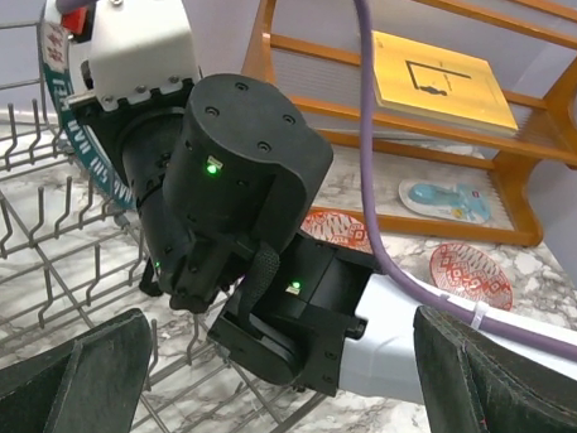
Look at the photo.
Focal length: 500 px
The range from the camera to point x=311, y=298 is 26.2 cm.
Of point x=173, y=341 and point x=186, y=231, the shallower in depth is point x=186, y=231.
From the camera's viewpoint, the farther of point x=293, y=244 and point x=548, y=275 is point x=548, y=275.
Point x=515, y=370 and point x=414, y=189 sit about 69.3 cm from each other.
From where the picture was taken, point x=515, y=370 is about 8.9 cm away.
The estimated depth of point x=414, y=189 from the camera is 76.1 cm.
